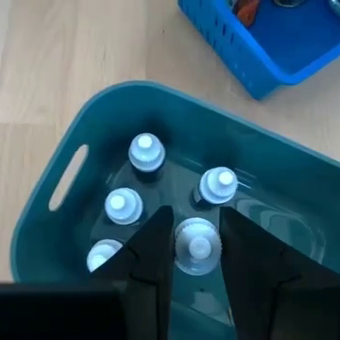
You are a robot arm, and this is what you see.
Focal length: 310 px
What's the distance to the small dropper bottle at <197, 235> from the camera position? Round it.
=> 4 inches
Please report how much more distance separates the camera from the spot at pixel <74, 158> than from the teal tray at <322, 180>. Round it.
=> 2 inches
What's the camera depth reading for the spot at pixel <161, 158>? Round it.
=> 6 inches
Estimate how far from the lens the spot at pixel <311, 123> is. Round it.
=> 8 inches
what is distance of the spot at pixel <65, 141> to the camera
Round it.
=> 5 inches
